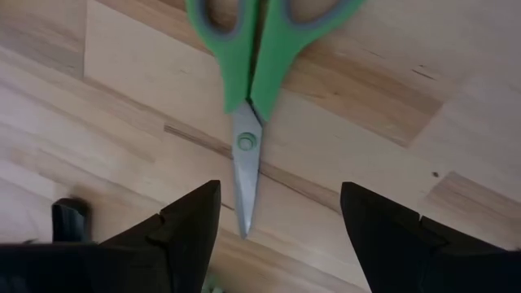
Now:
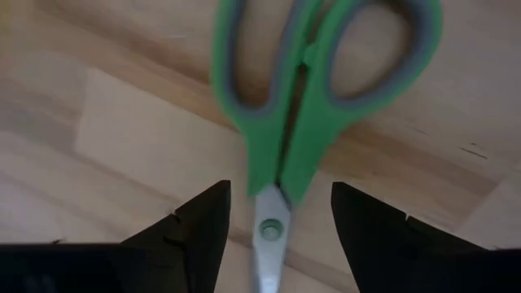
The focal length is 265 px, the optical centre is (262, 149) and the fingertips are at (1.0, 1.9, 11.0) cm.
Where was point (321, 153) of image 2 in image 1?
[284, 73]
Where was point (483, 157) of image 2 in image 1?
[431, 78]
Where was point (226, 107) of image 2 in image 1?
[201, 32]
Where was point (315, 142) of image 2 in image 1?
[277, 62]
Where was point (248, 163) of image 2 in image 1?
[223, 83]
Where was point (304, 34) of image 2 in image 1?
out of view
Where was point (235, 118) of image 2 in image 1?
[209, 43]
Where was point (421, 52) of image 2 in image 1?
out of view
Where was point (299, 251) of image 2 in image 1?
[273, 163]
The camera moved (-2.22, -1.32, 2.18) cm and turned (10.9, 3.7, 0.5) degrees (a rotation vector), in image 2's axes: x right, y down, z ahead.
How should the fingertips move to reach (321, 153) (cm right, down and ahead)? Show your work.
In image 1: (284, 73)
Lens distortion: small
Without the rotation = (284, 73) rotated by (-10.9, -3.7, -0.5) degrees = (266, 125)
Parallax in x = 266 - 321 = -55 px
Pixels from centre = 266 - 262 = 4 px
Depth = (focal length * move right - pixels from centre * move ahead) / parallax = (265 * (-2.22) - 4 * 2.18) / (-55) = (-588.3 - 8.72) / (-55) = -597.02 / (-55) = 10.9 cm
Right of the camera = (x - centre x) * depth / focal length = (321 - 262) * 10.9 / 265 = 2.4 cm
Down from the camera = (y - centre y) * depth / focal length = (153 - 149) * 10.9 / 265 = 0.2 cm
From the fingertips = (right, down, depth) - fingertips = (2.4, 0.2, 10.9) - (1.0, 1.9, 11.0) = (1.4, -1.7, -0.1) cm
If I closed now, would that point be between the fingertips? maybe
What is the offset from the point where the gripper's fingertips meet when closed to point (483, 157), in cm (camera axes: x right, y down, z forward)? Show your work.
In image 1: (431, 78)
Lens distortion: small
Without the rotation = (431, 78) rotated by (-10.9, -3.7, -0.5) degrees = (403, 130)
Parallax in x = 403 - 483 = -80 px
Pixels from centre = 403 - 262 = 141 px
Depth = (focal length * move right - pixels from centre * move ahead) / parallax = (265 * (-2.22) - 141 * 2.18) / (-80) = (-588.3 - 307.38) / (-80) = -895.68 / (-80) = 11.2 cm
Right of the camera ≈ 9.5 cm
Down from the camera ≈ 0.3 cm
From the fingertips = (right, down, depth) - fingertips = (9.5, 0.3, 11.2) - (1.0, 1.9, 11.0) = (8.5, -1.6, 0.2) cm
If I closed now, would that point be between the fingertips? no
